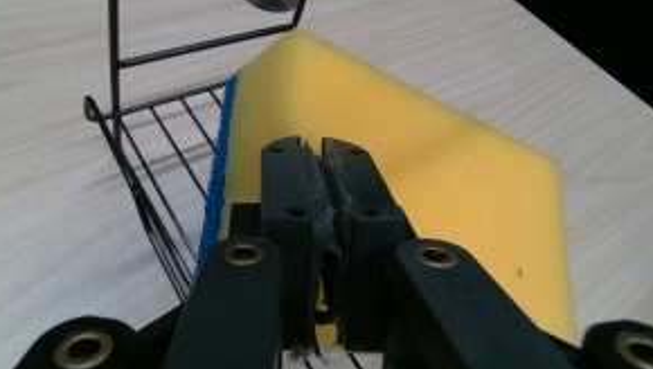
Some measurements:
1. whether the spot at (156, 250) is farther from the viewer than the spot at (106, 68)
no
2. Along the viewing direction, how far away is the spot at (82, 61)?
29.0 centimeters
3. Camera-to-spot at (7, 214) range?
22.2 centimeters
